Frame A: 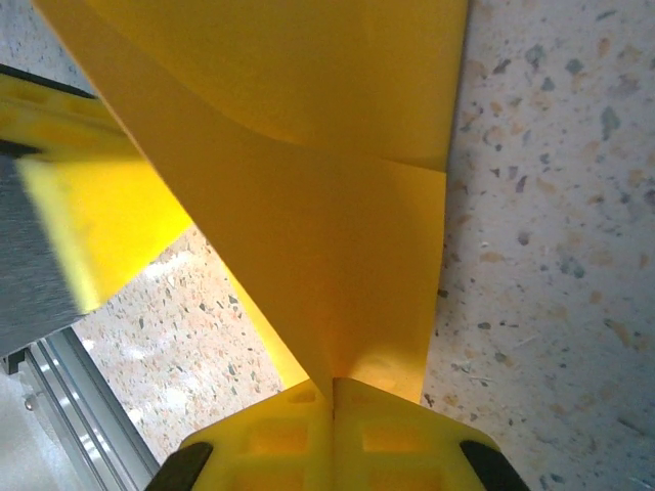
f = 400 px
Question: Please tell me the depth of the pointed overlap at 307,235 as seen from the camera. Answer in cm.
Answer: 7.8 cm.

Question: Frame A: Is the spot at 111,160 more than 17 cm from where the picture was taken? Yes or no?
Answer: No.

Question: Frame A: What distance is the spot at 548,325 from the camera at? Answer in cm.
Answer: 6.9 cm.

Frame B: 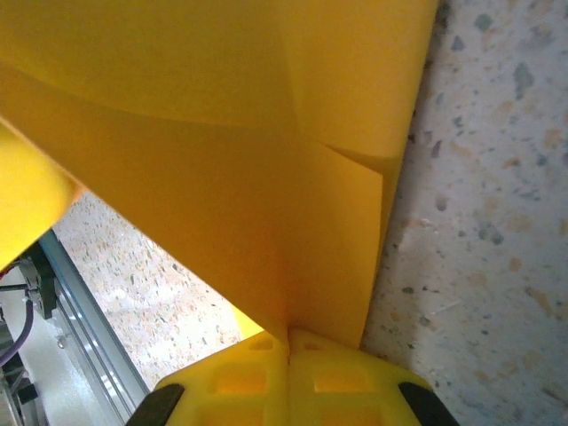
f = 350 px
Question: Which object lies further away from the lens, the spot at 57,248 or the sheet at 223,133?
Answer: The spot at 57,248.

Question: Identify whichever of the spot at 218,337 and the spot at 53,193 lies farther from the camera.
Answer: The spot at 218,337.

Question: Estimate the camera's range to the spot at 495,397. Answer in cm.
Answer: 6.0 cm.

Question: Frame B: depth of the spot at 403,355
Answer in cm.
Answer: 7.1 cm.

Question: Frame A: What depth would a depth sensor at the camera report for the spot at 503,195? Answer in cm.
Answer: 7.0 cm.

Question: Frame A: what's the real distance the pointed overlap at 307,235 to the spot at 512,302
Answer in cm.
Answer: 4.0 cm.

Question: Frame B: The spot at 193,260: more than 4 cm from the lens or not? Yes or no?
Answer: Yes.

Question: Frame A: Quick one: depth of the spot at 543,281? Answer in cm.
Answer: 6.8 cm.

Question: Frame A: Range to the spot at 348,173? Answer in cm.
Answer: 7.8 cm.

